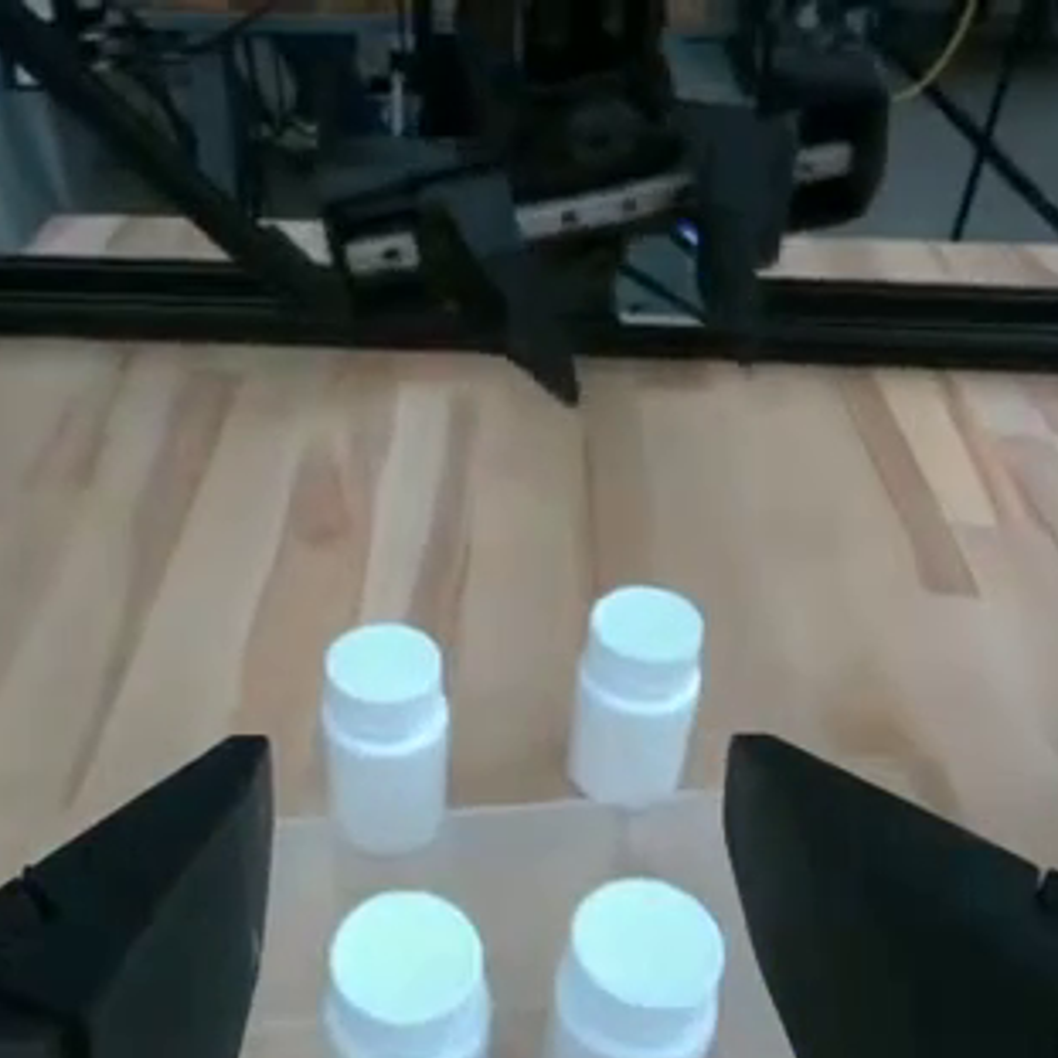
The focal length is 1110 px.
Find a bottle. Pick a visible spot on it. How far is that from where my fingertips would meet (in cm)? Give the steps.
Where the fingertips would meet: at (526, 794), depth ≈ 10.9 cm
Bottle: at (634, 1022), depth ≈ 25.1 cm
Forward = object depth - fingertip depth = 25.1 - 10.9 = 14.2 cm
Right of the fingertips ≈ 3.8 cm
Down from the fingertips ≈ 7.6 cm
Distance = sqrt(forward^2 + right^2 + down^2) = sqrt(14.2^2 + 3.8^2 + 7.6^2) = 16.5 cm
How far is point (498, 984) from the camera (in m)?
0.332
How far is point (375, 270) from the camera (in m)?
0.374
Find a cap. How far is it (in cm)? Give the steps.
Pixel: (648, 947)
Edges: (625, 1041), (663, 882)
Apparent span = sqrt((663 - 625)^2 + (1041 - 882)^2) = 163 px
Physical span ≈ 3.8 cm
Depth = focal length * physical span / apparent span = 1110 * 3.8 / 163 = 25.9 cm
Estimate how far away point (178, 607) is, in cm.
46.7
